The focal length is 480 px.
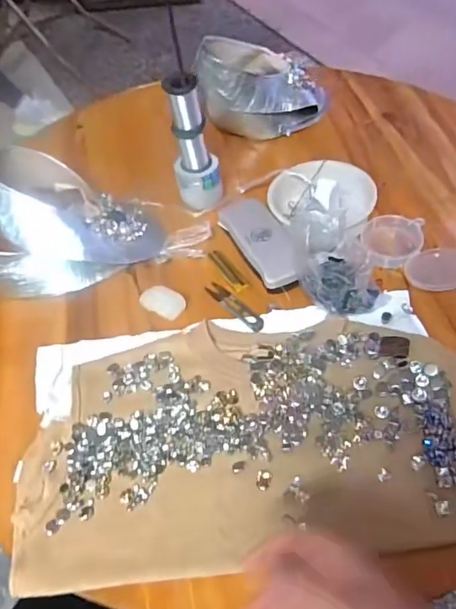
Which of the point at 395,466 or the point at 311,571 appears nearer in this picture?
the point at 311,571

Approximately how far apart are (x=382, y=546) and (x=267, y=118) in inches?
25.72

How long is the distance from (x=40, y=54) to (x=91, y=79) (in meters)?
0.256

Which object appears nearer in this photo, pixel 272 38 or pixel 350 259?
pixel 350 259

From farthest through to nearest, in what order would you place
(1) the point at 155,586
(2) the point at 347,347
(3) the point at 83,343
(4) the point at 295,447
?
(3) the point at 83,343, (2) the point at 347,347, (4) the point at 295,447, (1) the point at 155,586

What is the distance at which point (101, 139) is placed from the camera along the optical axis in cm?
88.1

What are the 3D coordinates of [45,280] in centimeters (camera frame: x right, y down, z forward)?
(-23.1, -2.8, 66.1)

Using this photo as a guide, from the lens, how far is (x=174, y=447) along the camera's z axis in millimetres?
497

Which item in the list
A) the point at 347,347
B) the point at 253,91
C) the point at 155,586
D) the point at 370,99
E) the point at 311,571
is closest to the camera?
the point at 311,571

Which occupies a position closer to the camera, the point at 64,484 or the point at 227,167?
the point at 64,484

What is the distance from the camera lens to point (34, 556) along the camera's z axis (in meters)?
0.453

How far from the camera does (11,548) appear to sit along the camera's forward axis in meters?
0.464

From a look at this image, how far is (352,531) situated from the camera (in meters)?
0.424

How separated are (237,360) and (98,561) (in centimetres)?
24.1

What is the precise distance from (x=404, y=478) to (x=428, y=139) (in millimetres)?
570

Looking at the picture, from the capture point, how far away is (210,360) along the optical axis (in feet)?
1.824

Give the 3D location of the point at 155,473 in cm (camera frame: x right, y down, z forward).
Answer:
(-7.1, 17.1, 48.4)

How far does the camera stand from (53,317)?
25.24 inches

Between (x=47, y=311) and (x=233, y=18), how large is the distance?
2.389 m

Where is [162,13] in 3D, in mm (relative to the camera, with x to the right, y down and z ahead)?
(-261, -1232, 2250)

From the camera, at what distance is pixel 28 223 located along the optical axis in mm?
645

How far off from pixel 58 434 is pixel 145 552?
0.154m

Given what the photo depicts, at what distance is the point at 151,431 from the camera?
510mm
